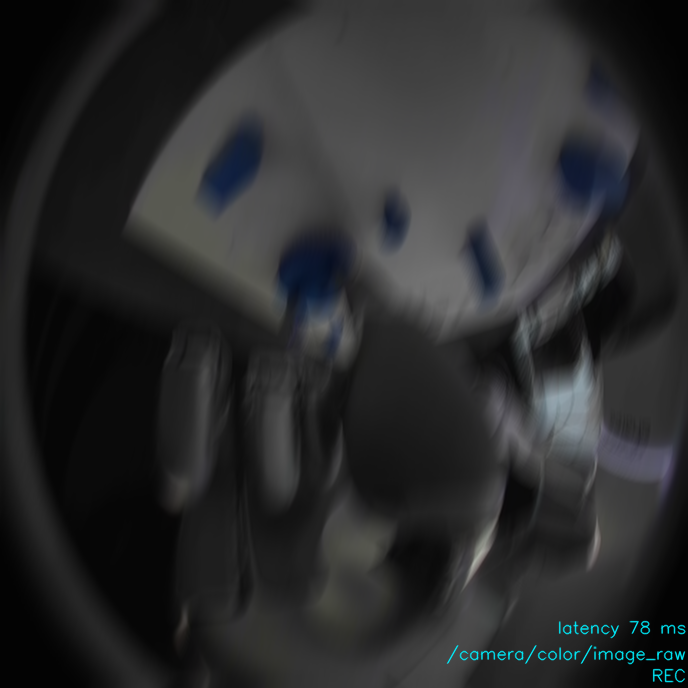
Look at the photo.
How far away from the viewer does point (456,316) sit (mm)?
Point (456,316) sits about 276 millimeters away.
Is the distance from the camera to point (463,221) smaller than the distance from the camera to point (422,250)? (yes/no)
Yes
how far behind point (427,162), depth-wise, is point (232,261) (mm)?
Point (232,261) sits 55 millimeters further back.
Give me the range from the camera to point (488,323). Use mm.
It's about 363 millimeters away.
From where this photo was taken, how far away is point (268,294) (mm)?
I'd estimate 168 millimeters.
